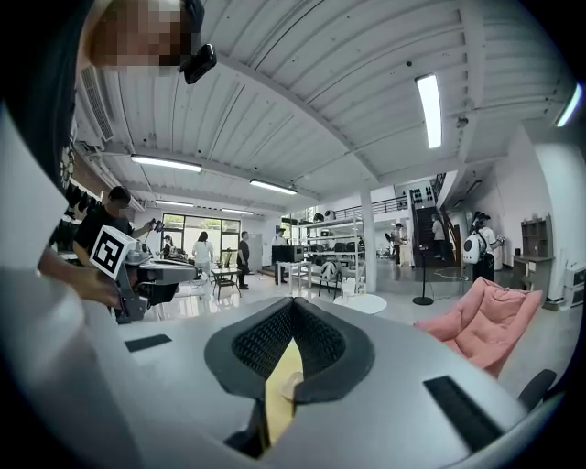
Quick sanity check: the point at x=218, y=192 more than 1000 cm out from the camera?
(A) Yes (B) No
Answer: (B) No
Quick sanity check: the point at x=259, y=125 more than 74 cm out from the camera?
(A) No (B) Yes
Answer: (B) Yes
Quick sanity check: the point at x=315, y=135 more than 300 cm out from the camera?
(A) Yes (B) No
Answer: (B) No
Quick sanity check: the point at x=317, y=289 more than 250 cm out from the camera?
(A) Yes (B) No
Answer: (A) Yes
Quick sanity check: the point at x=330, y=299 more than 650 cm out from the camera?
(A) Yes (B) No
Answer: (B) No
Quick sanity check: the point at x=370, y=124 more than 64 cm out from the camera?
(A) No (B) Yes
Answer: (B) Yes
